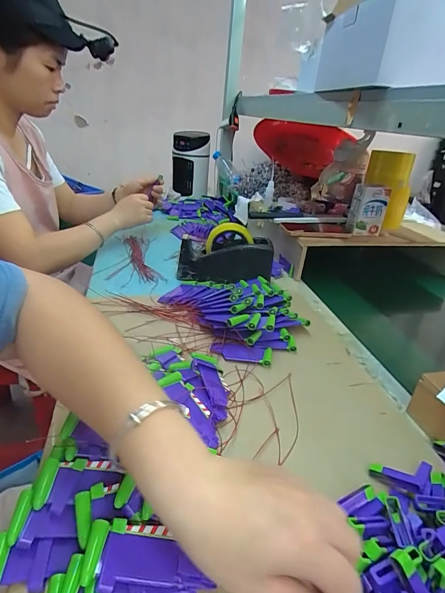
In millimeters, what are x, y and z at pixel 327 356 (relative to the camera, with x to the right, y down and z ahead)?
(152, 87, 500)

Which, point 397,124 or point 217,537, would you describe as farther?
point 397,124

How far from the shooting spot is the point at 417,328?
3.041 feet

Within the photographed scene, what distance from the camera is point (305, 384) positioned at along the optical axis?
467 millimetres

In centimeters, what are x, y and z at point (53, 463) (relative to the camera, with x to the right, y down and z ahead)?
(-14.5, 14.3, 29.5)

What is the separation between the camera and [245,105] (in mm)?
1020

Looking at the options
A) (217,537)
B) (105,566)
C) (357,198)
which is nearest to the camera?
(217,537)

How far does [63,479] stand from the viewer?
11.47 inches

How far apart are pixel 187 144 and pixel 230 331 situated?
77.1 centimetres

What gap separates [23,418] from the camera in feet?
4.11

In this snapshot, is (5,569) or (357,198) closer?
(5,569)

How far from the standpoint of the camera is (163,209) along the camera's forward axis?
1.07m

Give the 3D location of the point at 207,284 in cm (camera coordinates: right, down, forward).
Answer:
(-2.8, -2.3, 63.8)

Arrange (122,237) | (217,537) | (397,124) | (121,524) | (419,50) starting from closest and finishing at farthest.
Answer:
(217,537) < (121,524) < (397,124) < (419,50) < (122,237)

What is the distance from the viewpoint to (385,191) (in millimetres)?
723

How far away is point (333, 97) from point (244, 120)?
53.1 cm

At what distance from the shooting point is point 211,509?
0.655ft

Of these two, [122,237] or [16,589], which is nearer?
[16,589]

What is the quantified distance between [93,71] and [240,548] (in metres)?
2.42

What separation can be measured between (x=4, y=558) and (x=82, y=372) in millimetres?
140

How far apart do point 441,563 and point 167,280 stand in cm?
55.5

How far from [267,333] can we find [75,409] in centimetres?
31.1

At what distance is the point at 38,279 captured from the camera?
1.001ft
